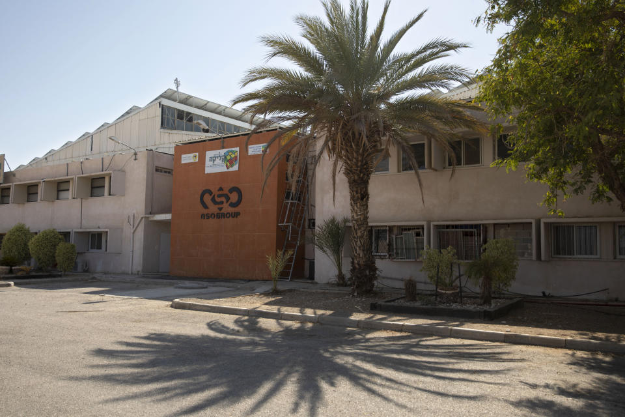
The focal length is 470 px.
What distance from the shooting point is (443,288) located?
11383 millimetres

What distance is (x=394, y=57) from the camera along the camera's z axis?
13.0 meters

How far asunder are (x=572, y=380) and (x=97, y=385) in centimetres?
562

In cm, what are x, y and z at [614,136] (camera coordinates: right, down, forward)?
(586, -139, 914)

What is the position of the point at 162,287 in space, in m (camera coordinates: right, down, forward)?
(-5.87, 3.09, 18.45)

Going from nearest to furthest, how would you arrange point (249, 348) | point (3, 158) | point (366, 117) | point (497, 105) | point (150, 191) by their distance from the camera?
1. point (249, 348)
2. point (497, 105)
3. point (366, 117)
4. point (150, 191)
5. point (3, 158)

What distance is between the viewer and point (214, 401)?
191 inches

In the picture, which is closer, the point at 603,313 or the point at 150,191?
the point at 603,313

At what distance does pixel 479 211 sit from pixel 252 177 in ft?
32.8

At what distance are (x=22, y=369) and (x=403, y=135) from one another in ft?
37.9

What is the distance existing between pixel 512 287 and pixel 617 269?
2.78 m

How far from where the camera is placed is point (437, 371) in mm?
6082

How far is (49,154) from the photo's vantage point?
1971 inches

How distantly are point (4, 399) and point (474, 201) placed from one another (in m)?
13.6

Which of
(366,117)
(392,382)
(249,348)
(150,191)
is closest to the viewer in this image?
(392,382)

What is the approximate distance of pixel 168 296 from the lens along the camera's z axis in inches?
598

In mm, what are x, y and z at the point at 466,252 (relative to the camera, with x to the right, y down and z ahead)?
(5039, 1438, 15438)

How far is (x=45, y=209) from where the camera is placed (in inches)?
1176

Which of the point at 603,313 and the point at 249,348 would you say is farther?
the point at 603,313

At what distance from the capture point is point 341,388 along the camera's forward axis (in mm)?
5293

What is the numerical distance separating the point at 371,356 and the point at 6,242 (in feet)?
86.2

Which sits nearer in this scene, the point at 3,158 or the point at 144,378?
the point at 144,378

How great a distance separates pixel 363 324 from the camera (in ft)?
32.4
